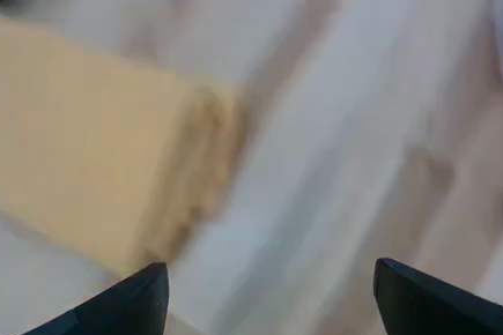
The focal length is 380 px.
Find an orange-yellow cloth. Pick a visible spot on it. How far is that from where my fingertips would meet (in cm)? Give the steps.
Where the fingertips would meet: at (269, 277), depth ≈ 11.0 cm
Orange-yellow cloth: at (90, 140), depth ≈ 23.4 cm
Ahead = object depth - fingertip depth = 23.4 - 11.0 = 12.4 cm
Right of the fingertips ≈ -10.0 cm
Down from the fingertips ≈ -6.4 cm
Straight-line distance = √(ahead² + right² + down²) = √(12.4² + (-10.0)² + (-6.4)²) = 17.2 cm
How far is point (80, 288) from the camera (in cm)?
25.4
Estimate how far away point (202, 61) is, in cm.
28.2
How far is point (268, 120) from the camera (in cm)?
27.0
